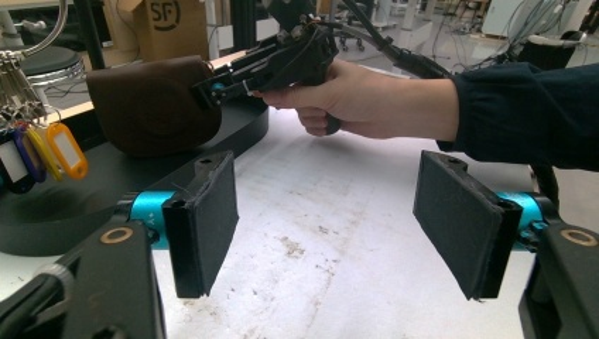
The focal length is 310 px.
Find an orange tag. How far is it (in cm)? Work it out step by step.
Location: (62, 144)
Endpoints: (52, 124), (82, 177)
Size in the image = sqrt((82 - 52)**2 + (177 - 124)**2) = 61 px
True size ~ 4.4 cm
Distance = focal length * true size / size in the image = 310 * 4.4 / 61 = 22.4 cm
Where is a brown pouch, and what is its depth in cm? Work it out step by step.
Location: (154, 123)
Endpoints: (148, 63), (163, 154)
Size in the image = sqrt((163 - 148)**2 + (154 - 63)**2) = 92 px
True size ~ 8.5 cm
Distance = focal length * true size / size in the image = 310 * 8.5 / 92 = 28.6 cm
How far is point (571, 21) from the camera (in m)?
2.613
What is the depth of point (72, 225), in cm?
19.6
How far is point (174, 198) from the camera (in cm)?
7.7
